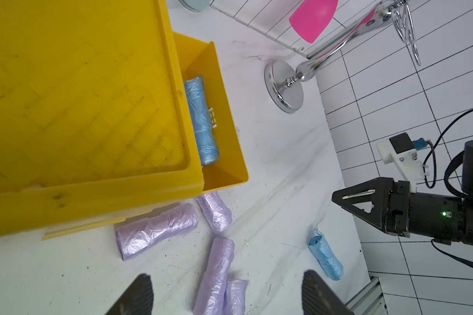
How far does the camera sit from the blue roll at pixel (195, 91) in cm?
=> 30.2 centimetres
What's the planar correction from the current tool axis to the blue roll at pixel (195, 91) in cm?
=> Left: 3.4 centimetres, up: 1.4 centimetres
